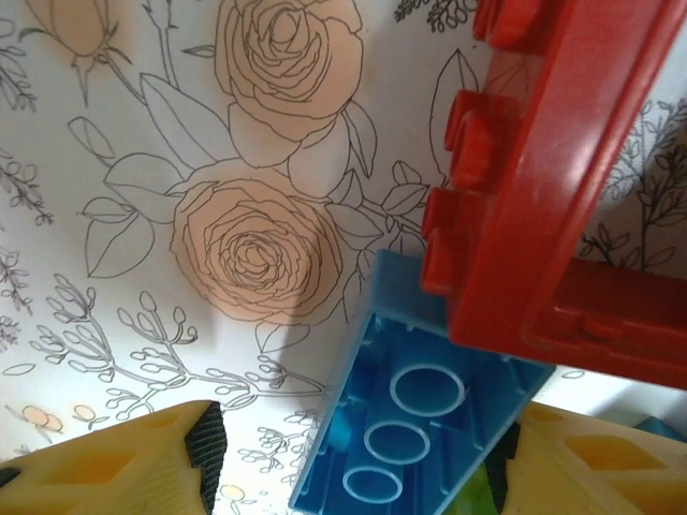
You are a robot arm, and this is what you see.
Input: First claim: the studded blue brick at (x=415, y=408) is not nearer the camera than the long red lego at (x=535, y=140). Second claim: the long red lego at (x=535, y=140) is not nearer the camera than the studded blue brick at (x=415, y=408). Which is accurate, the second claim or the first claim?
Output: the first claim
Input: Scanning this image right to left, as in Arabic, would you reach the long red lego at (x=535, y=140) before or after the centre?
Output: before
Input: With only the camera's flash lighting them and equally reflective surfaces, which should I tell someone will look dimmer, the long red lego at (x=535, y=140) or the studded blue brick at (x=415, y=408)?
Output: the studded blue brick
